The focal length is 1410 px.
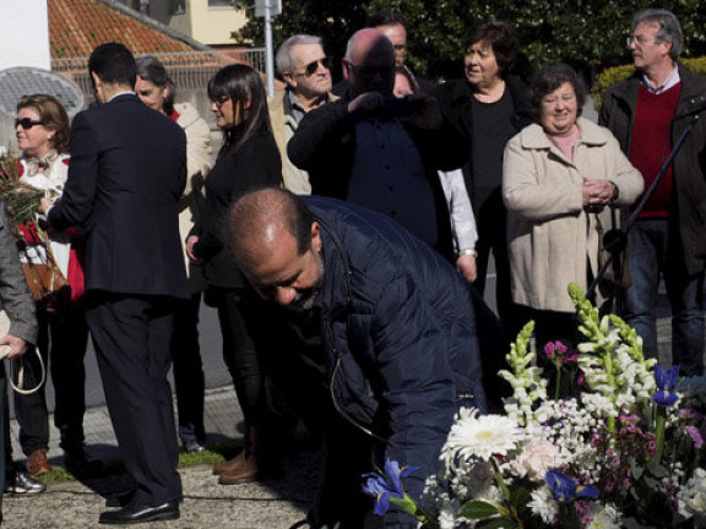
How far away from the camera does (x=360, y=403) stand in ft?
13.1

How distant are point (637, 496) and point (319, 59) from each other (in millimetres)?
4841

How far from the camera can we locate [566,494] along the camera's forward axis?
8.88ft

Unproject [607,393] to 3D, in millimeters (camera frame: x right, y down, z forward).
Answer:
(522, 266, 2929)

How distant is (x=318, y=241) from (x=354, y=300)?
19cm

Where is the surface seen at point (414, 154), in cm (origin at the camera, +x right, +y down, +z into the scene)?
(27, -48, 620)

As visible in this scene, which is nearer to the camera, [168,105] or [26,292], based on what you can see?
[26,292]

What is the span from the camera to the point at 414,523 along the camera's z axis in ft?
11.0

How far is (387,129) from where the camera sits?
6.16 meters

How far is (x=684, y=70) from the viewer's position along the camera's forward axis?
290 inches

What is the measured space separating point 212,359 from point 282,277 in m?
6.85

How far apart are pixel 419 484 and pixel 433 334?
0.59 metres

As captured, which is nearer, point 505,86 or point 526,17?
point 505,86

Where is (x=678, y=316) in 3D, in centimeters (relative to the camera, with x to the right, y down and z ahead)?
(168, 27, 736)

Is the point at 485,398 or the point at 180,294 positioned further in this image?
the point at 180,294

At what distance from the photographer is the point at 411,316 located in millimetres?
3828

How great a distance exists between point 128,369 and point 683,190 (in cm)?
295

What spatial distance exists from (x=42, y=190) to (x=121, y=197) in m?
0.64

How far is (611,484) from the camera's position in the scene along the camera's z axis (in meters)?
2.80

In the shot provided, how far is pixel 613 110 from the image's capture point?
289 inches

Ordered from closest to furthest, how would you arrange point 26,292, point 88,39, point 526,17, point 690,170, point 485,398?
point 485,398, point 26,292, point 690,170, point 526,17, point 88,39

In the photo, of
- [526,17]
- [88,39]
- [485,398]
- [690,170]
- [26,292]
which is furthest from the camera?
[88,39]

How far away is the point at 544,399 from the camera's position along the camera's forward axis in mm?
3015
